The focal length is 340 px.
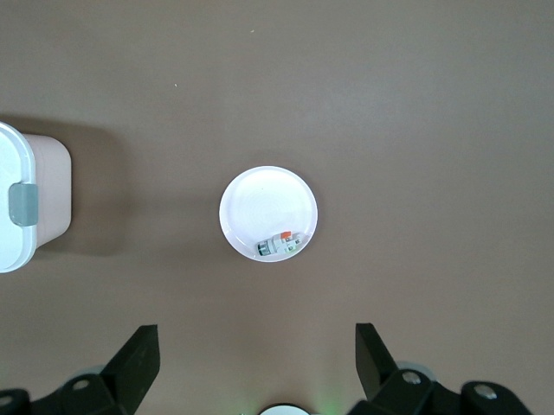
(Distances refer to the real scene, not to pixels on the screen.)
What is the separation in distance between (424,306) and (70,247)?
2.384 ft

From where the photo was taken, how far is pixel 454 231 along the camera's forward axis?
0.64m

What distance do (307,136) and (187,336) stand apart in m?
0.48

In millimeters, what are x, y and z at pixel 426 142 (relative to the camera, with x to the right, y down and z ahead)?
(271, -123, 613)

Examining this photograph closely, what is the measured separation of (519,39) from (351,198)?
0.40 metres

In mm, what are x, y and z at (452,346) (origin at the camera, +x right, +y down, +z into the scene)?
(358, 284, 686)

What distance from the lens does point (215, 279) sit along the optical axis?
0.68 metres

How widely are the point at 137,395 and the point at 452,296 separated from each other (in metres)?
0.68

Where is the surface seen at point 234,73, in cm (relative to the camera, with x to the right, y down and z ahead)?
(-8.1, -24.4, 60.3)

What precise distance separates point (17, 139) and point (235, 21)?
1.302ft

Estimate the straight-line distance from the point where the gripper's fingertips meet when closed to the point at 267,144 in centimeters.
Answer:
49.4

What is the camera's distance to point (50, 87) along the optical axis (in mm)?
619

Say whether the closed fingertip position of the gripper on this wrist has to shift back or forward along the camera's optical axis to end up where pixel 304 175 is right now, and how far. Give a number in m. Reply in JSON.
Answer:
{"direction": "forward", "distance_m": 0.469}

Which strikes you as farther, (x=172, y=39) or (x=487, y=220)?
(x=487, y=220)

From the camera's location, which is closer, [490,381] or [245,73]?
[245,73]

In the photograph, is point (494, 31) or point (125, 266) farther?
point (125, 266)

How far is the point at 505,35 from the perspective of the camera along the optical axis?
0.57 meters

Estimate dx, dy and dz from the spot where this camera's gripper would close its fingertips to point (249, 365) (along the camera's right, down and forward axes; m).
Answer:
(-0.051, 0.274, 0.547)

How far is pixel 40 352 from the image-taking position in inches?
28.44

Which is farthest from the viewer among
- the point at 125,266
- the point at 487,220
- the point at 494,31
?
the point at 125,266

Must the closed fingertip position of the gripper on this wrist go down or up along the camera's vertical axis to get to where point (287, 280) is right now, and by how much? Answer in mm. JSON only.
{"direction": "down", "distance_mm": 84}

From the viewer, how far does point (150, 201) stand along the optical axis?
652 millimetres

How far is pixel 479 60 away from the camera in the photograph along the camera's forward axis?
583 millimetres

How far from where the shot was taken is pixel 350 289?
671mm

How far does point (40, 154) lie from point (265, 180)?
0.37 m

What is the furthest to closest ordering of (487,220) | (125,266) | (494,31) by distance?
(125,266) → (487,220) → (494,31)

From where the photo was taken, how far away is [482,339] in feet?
2.23
